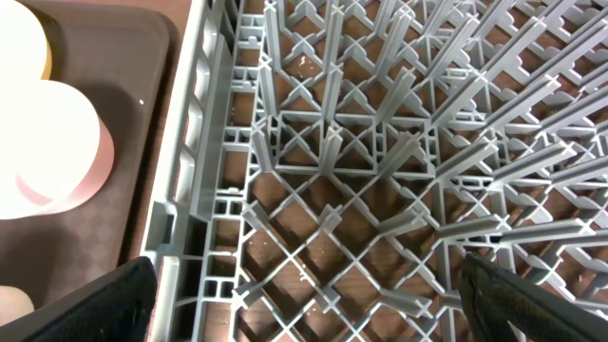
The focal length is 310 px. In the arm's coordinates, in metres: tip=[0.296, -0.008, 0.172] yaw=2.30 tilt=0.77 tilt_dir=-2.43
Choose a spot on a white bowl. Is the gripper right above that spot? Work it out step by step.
White bowl: pixel (47, 142)
Where the gripper would land: (299, 280)
Offset right in the picture ≈ -0.243 m
Offset up in the picture ≈ 0.122 m
Picture right, in the arm's axes = (cos(yaw), sin(yaw)) = (cos(2.30), sin(2.30)) = (-0.666, 0.746)
Picture up, in the arm's axes = (-sin(yaw), cos(yaw)) = (-0.746, -0.666)
Move = offset right × picture right + offset up × picture up = -0.243 × (-0.666, 0.746) + 0.122 × (-0.746, -0.666) = (0.071, -0.263) m
Goal = tip + move = (0.296, -0.008) + (0.071, -0.263) = (0.367, -0.271) m
Distance to move = √(0.071² + (-0.263)²) = 0.272 m
Lined up (within 0.02 m)? 0.272 ≥ 0.02, so no
